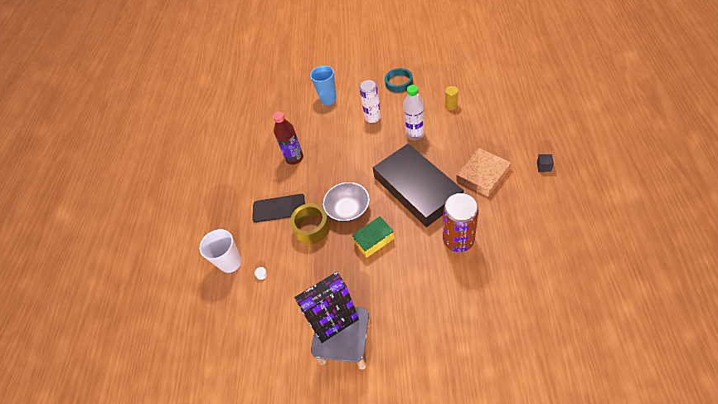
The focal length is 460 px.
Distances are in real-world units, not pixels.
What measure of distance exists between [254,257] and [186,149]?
1.660 feet

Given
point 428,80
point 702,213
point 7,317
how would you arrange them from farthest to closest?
point 428,80, point 7,317, point 702,213

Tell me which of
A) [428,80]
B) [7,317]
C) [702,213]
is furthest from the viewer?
[428,80]

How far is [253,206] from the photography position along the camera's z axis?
1330mm

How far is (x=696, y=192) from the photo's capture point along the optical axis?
3.841ft

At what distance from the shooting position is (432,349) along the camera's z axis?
104.0 cm

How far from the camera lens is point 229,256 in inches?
45.66

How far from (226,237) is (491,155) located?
74.9 cm

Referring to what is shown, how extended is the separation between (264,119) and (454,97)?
622 mm

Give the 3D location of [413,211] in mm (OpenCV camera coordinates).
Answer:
(144, 26, 1234)

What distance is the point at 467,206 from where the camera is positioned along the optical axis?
105.9 cm

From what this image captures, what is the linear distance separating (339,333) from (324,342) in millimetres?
37

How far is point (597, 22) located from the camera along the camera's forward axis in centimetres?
158.6

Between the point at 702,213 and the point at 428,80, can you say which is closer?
the point at 702,213

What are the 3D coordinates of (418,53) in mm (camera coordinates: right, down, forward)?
(207, -519, 1624)

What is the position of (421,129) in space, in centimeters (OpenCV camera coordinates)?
(18.5, -21.3, 137.1)

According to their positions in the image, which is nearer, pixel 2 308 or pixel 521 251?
pixel 521 251

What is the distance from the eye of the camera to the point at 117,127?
162.2cm

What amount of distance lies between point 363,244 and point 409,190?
0.195 metres

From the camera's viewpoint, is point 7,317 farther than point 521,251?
Yes

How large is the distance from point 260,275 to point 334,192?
0.992 feet

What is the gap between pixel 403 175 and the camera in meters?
1.267

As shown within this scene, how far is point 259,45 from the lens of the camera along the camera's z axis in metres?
1.782
